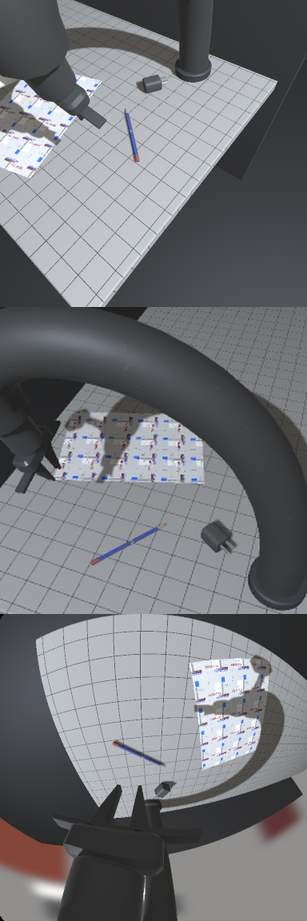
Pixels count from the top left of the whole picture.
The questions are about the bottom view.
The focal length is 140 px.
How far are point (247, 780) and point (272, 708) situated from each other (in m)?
0.36

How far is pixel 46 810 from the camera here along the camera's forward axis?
1844mm

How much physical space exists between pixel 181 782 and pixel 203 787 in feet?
0.36

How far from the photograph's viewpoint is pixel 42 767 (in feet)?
3.96

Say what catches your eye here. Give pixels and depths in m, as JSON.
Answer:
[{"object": "pencil", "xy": [137, 753], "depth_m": 0.300}, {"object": "plug", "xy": [161, 790], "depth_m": 0.384}]

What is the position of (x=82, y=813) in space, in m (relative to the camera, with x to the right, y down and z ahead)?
(-1.217, 0.780, 2.029)

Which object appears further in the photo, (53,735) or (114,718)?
(53,735)

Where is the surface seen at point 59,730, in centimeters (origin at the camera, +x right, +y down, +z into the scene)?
(-19.4, -7.6, 22.8)

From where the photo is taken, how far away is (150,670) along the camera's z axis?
18.4 centimetres

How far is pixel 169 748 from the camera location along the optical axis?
0.31m

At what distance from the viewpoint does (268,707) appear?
249 millimetres

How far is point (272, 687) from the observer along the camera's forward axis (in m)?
0.21

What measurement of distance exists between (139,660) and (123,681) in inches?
1.73

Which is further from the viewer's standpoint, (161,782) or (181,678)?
(161,782)

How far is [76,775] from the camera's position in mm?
1394

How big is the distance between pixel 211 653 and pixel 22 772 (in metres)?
2.07

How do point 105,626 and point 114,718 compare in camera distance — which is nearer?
point 105,626

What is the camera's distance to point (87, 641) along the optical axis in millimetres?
127
